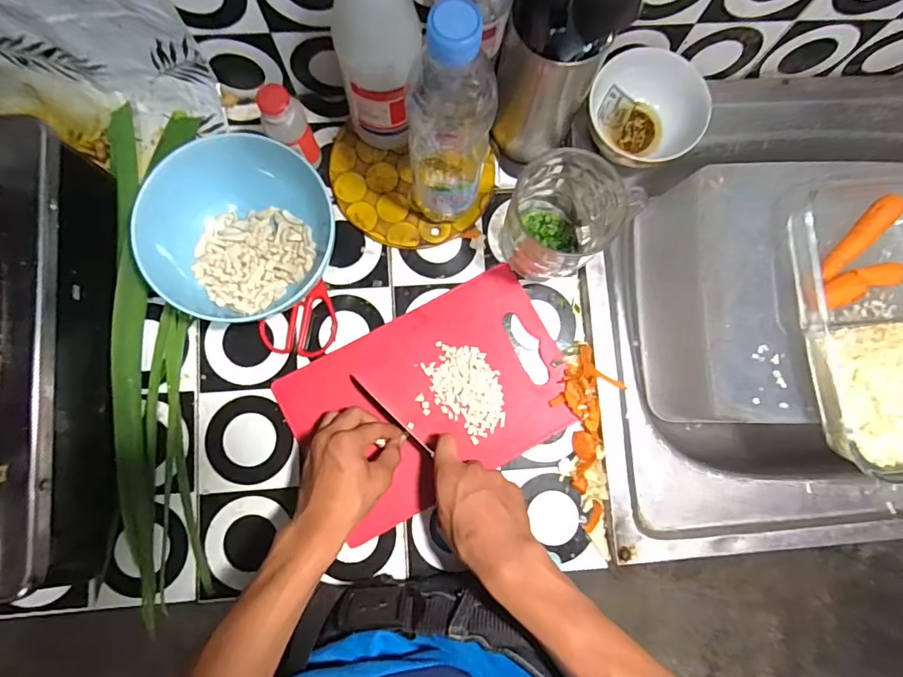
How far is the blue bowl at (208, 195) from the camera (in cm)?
45.9
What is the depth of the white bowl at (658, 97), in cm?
47.7
